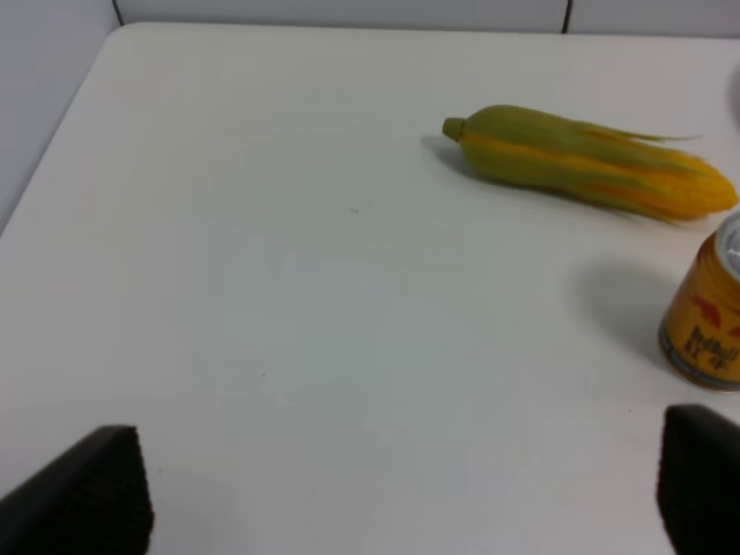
depth of the gold-yellow can seen at (704, 318):
361 millimetres
the gold-yellow can seen at (704, 318) distance from the spot at pixel (223, 268):
282 millimetres
the spot at pixel (223, 268) camera distance:
454 millimetres
distance camera to the spot at pixel (254, 106):
561 millimetres
the spot at pixel (254, 106) distance from the spot at pixel (219, 169):
76 millimetres
farthest of the spot at pixel (219, 169) and the spot at pixel (200, 408):
The spot at pixel (219, 169)
camera depth of the spot at pixel (205, 375):
403 millimetres
